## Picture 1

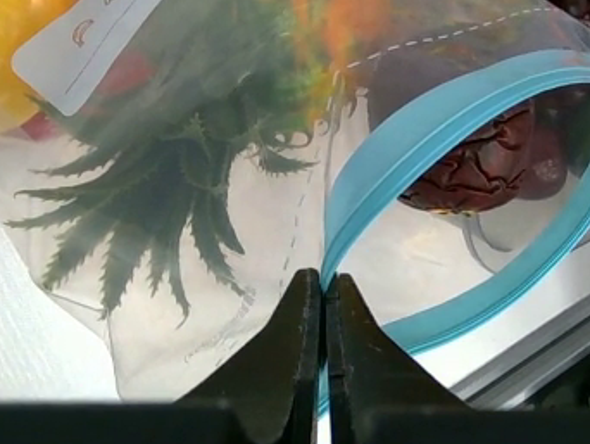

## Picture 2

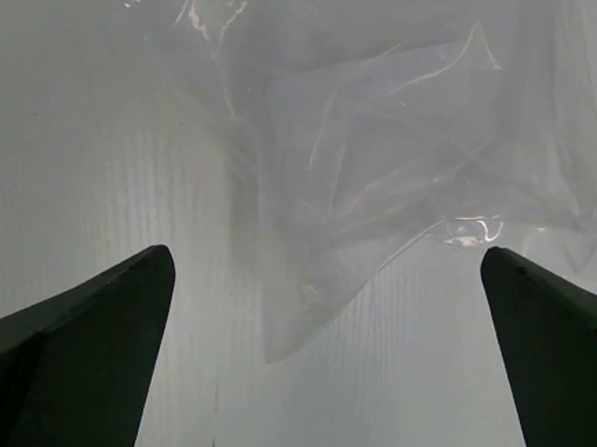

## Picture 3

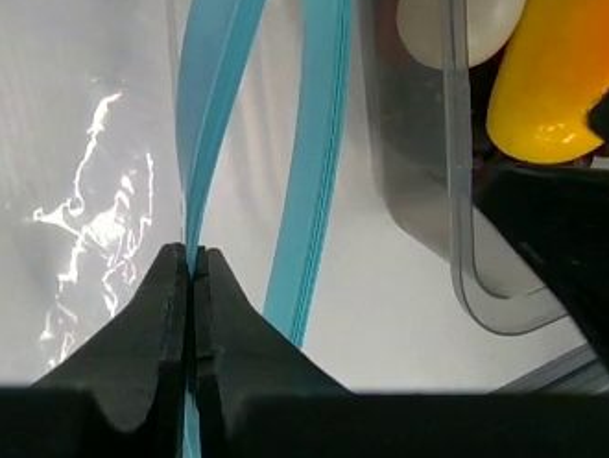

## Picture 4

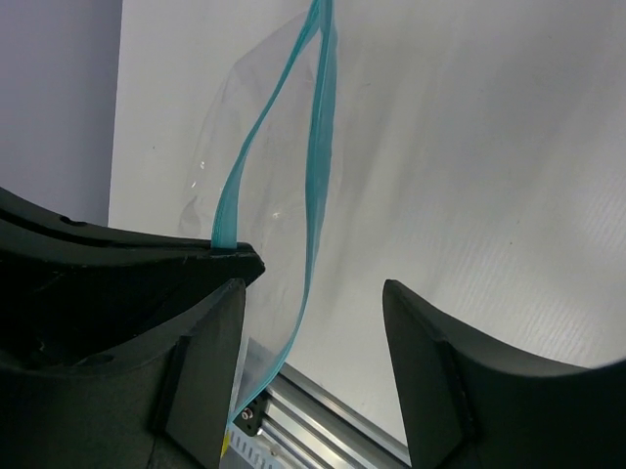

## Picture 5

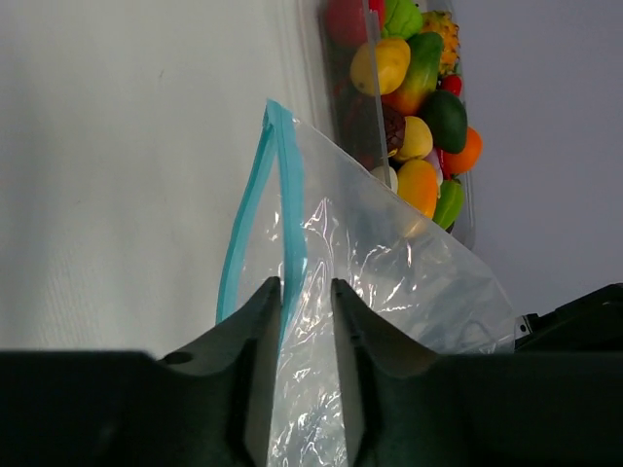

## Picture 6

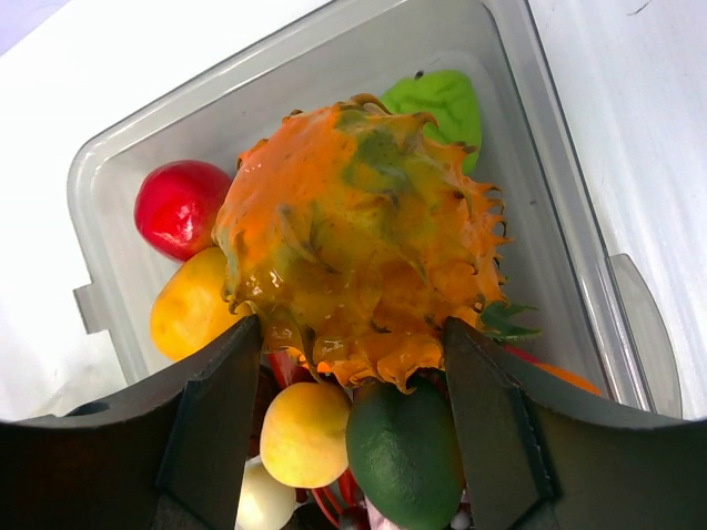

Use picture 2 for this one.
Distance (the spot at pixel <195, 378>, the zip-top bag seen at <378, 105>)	192 millimeters
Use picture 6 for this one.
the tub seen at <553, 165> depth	202 millimeters
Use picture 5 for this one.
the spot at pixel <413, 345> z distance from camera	82 millimeters
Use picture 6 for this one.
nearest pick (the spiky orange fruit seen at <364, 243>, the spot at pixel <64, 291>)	the spiky orange fruit seen at <364, 243>
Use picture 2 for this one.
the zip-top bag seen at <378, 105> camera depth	306 millimeters
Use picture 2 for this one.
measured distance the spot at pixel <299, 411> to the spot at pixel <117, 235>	150 millimeters
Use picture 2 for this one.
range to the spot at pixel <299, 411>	333 millimeters
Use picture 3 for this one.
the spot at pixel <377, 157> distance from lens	369 millimeters
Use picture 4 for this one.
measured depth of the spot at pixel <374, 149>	328 millimeters
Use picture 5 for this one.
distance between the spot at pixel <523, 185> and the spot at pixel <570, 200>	93 millimeters
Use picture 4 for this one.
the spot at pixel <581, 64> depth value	241 millimeters
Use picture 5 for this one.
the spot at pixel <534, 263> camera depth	832 millimeters
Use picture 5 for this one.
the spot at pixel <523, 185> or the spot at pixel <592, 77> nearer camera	the spot at pixel <592, 77>
